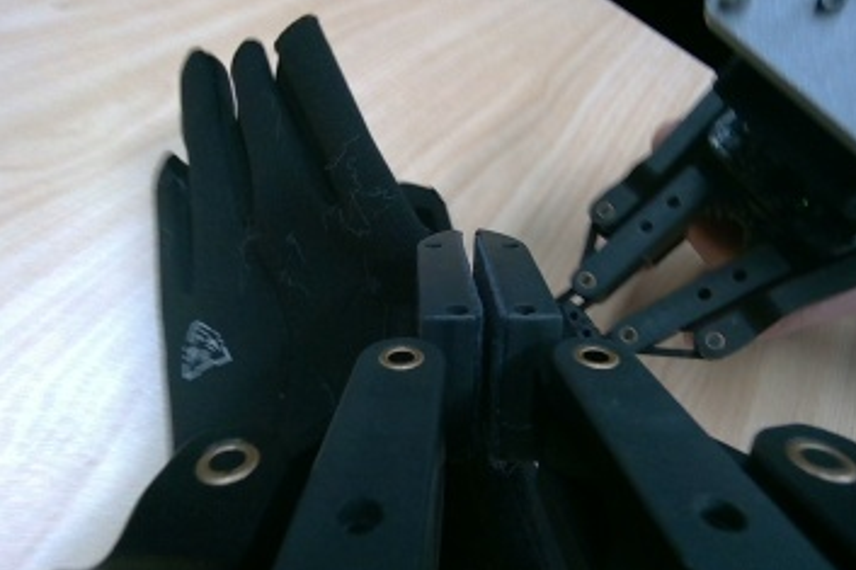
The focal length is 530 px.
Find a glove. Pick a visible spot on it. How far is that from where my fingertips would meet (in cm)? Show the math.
Where the fingertips would meet: pixel (479, 316), depth ≈ 11.2 cm
Glove: pixel (294, 224), depth ≈ 19.1 cm
Ahead = object depth - fingertip depth = 19.1 - 11.2 = 7.9 cm
Right of the fingertips ≈ -6.0 cm
Down from the fingertips ≈ -2.9 cm
Distance = √(ahead² + right² + down²) = √(7.9² + (-6.0)² + (-2.9)²) = 10.3 cm
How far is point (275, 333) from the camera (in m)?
0.176
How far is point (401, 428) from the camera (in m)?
0.063
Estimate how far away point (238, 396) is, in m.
0.160
